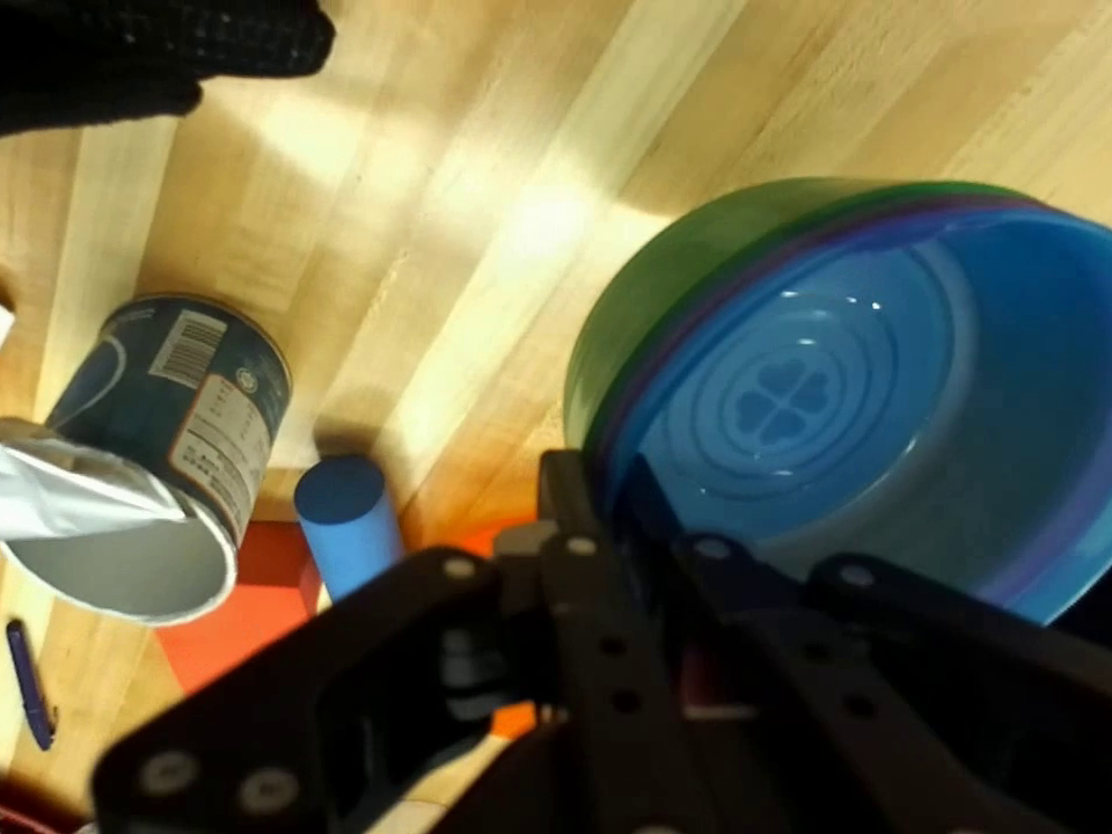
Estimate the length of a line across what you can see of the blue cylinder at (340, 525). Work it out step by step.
Real size ≈ 3.7 cm
Opposite edges: (305, 537), (393, 508)
Apparent size = √((393 - 305)² + (537 - 508)²) = 93 px
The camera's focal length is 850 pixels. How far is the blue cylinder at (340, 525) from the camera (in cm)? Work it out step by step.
Distance = focal length · real size / apparent size = 850 · 3.7 / 93 = 33.8 cm
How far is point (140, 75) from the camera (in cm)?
19.5
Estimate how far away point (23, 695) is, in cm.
50.8
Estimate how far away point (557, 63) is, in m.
0.244
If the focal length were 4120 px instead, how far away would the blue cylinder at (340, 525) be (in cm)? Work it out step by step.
Distance = focal length · real size / apparent size = 4120 · 3.7 / 93 = 163.9 cm
